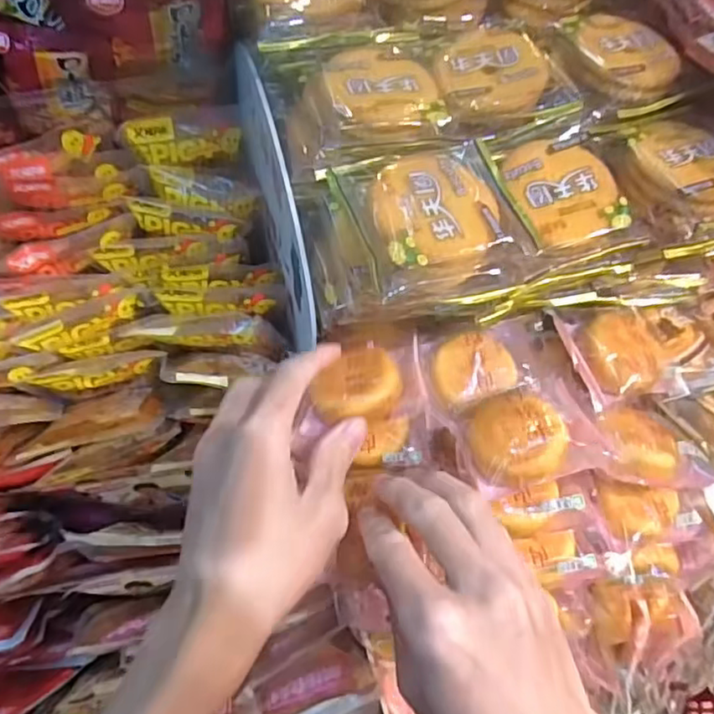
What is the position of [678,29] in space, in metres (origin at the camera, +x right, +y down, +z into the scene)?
(0.195, -0.199, 0.386)

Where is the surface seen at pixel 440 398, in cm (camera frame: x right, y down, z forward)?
(5.1, 2.5, 38.7)

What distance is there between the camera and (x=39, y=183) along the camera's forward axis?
17.67 inches

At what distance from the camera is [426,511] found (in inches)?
11.44

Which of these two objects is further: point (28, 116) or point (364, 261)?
point (28, 116)

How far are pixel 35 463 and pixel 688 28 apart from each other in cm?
48.9

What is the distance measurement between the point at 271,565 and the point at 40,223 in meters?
0.32

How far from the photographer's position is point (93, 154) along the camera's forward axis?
0.47 m

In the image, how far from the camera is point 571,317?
1.289 ft

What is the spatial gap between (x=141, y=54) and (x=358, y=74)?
6.67 inches

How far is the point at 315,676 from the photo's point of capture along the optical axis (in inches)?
14.67

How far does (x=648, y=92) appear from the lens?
14.46 inches

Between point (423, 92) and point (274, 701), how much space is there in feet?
1.16

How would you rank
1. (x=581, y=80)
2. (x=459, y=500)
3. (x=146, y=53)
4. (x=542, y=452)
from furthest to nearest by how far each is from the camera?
(x=146, y=53), (x=581, y=80), (x=542, y=452), (x=459, y=500)

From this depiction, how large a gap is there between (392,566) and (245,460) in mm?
83

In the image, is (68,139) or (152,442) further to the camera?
(68,139)

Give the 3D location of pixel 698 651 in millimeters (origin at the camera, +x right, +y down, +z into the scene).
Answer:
(258, 222, 478)

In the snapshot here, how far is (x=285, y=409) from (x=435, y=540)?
95 mm

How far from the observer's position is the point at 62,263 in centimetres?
45.1

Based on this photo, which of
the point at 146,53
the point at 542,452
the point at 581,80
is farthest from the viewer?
the point at 146,53

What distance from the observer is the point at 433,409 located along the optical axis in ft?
1.27

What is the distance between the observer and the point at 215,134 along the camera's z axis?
472 mm

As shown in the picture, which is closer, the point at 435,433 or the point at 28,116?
the point at 435,433
